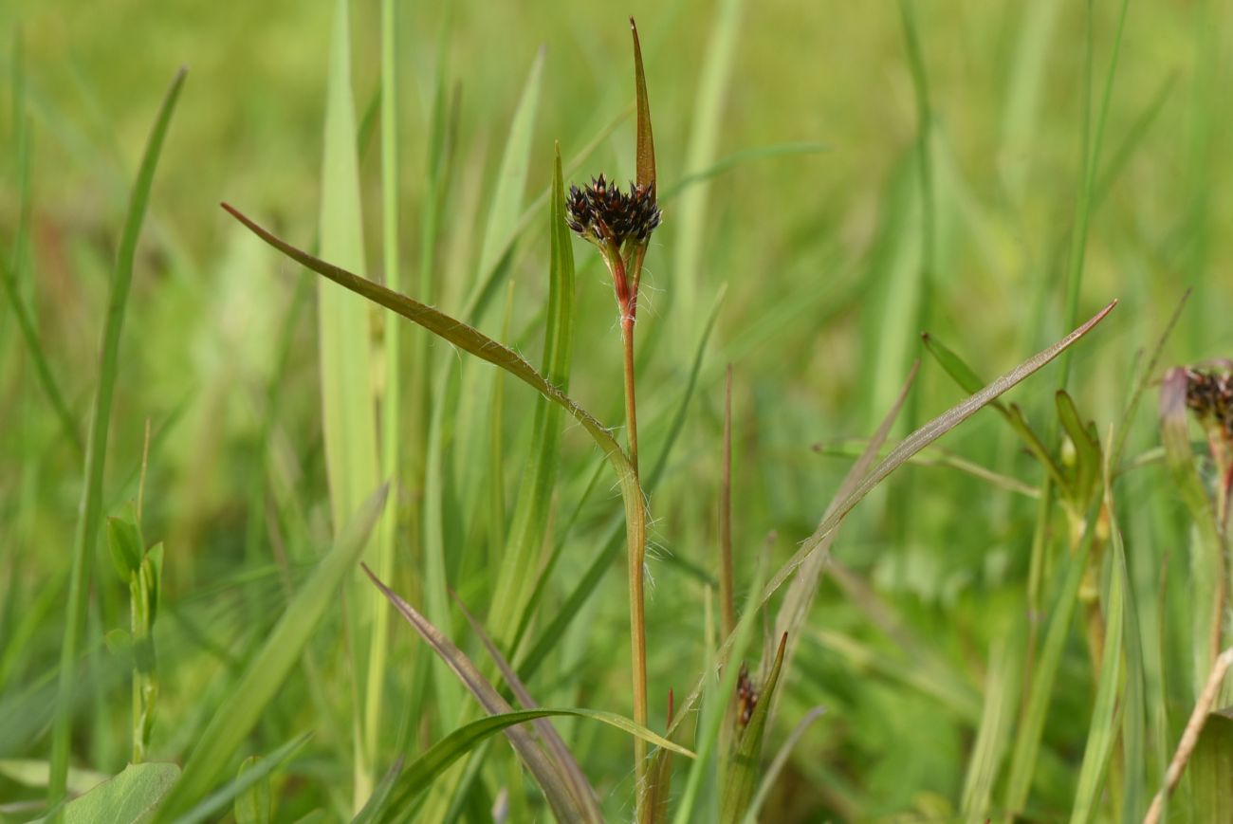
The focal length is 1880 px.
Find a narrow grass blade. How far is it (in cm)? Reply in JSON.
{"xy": [101, 449], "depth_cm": 29.5}
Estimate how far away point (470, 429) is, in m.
0.372
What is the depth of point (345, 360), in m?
0.353
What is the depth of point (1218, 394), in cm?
31.5
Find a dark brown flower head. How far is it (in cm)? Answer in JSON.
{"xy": [613, 212], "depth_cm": 25.8}
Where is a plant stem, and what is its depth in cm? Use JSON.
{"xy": [635, 540], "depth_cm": 27.3}
